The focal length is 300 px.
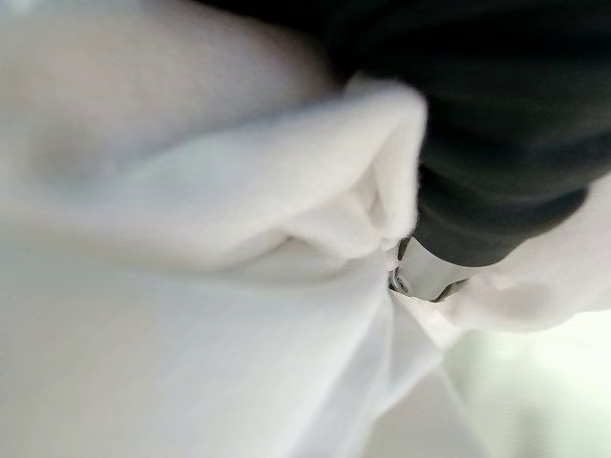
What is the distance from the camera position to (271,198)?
0.261 feet

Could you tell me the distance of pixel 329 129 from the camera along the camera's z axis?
0.073m

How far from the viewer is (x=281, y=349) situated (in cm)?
9.3

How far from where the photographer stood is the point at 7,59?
73 millimetres

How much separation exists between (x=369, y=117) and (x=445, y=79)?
1.7 cm

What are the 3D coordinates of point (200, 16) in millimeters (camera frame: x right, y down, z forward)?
(-26, -54, 70)

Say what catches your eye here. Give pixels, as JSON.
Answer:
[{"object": "white garment", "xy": [191, 286]}]

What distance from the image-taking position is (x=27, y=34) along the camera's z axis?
71 millimetres

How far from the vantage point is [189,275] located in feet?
0.303

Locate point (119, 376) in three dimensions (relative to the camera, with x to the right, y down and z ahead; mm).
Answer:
(-48, 33, 75)

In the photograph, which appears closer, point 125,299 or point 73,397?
point 73,397

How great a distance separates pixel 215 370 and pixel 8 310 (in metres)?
0.061

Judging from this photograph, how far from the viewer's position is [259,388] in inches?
3.58

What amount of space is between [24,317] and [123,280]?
0.093 feet

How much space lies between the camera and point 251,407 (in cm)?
8.4

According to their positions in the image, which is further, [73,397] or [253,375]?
[253,375]

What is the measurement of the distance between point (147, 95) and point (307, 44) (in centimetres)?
4.2
